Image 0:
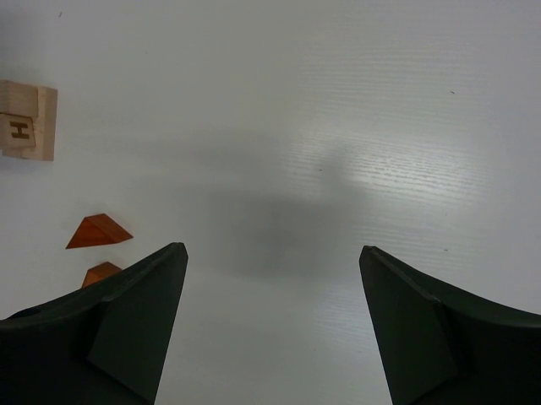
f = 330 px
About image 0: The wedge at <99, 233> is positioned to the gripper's left.
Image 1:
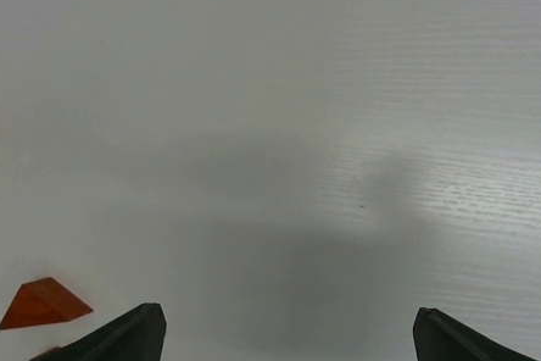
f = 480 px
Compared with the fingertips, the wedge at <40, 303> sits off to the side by 16.5 cm to the left.
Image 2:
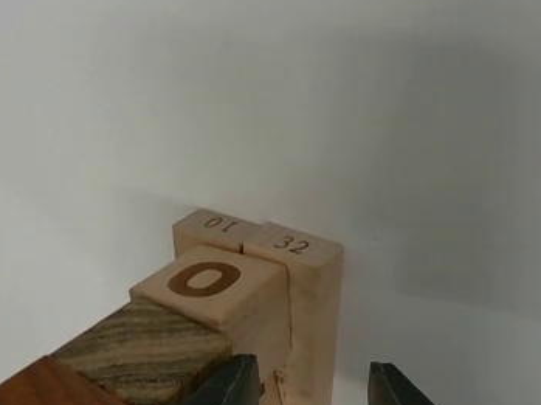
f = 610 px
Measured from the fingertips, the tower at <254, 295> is 2.4 cm away.
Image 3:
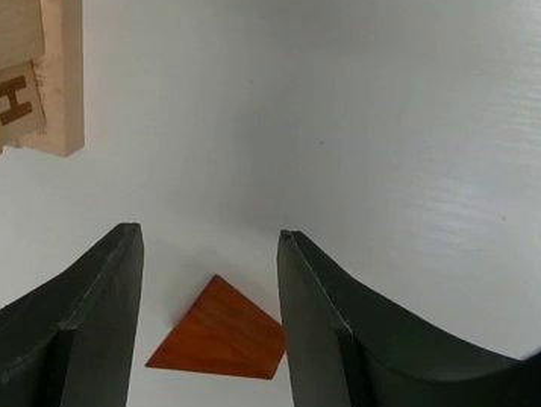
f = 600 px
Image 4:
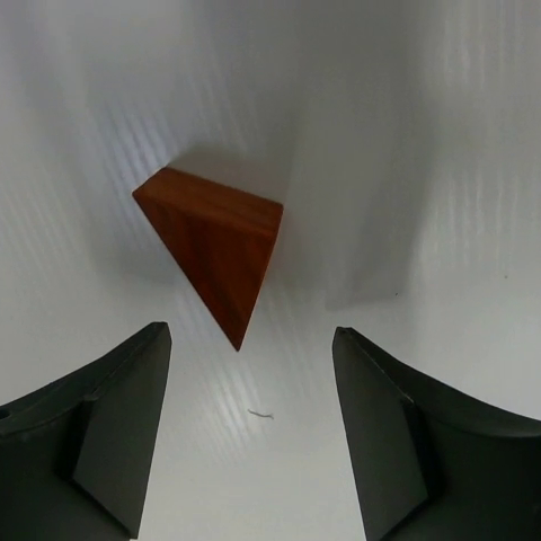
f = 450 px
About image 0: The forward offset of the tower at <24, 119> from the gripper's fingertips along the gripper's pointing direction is 19.7 cm.
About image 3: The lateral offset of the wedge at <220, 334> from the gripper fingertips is 0.5 cm to the right.
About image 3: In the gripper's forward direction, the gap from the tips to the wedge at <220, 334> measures 1.9 cm.
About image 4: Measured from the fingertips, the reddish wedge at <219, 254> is 3.8 cm away.
